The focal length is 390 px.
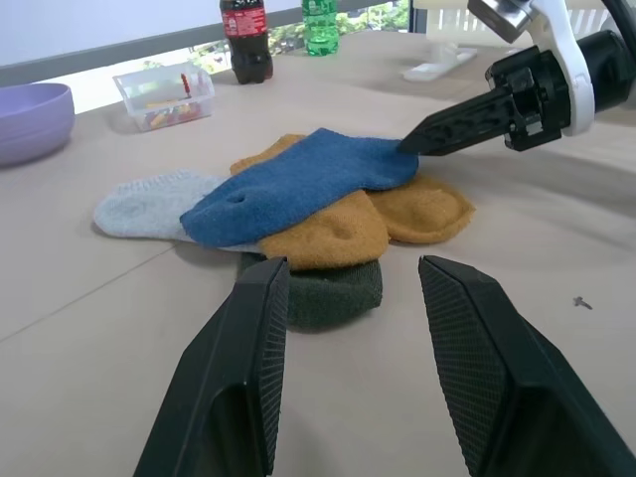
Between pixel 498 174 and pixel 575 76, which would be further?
pixel 498 174

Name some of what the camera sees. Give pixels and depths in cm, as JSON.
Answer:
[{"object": "dark grey sock", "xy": [329, 288], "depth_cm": 18.5}]

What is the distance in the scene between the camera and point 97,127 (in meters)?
0.46

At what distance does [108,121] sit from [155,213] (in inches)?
10.75

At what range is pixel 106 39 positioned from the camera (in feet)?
2.03

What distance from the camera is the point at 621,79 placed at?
21.2 cm

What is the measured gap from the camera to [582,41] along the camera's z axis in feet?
0.72

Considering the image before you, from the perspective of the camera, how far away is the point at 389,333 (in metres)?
0.18

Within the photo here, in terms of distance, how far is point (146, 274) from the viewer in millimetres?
229

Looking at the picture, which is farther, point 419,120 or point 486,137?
point 419,120

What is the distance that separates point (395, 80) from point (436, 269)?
0.47m

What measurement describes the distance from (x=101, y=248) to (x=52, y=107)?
0.20 metres

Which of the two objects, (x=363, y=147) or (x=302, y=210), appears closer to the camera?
(x=302, y=210)

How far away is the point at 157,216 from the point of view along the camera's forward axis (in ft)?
0.88

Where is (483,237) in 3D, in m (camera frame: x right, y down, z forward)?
(0.096, -0.003, 0.228)

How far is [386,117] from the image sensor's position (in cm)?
39.8

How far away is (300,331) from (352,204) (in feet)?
0.30

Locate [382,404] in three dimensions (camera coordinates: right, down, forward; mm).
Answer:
(24, 62, 149)
